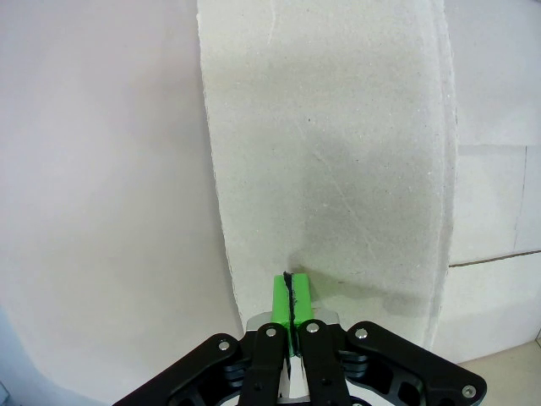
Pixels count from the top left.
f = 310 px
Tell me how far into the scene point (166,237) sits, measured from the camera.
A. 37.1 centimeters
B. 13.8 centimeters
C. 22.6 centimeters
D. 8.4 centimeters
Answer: C.
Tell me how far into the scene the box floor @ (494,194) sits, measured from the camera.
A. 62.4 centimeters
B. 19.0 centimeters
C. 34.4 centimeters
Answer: B.
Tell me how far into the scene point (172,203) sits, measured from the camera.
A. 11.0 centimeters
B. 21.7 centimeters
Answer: B.
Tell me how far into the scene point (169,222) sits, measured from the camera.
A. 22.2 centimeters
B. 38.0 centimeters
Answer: A.
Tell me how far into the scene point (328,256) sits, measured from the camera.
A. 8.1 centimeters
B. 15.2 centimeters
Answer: B.
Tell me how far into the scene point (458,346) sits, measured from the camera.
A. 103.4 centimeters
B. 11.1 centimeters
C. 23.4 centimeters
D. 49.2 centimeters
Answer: C.
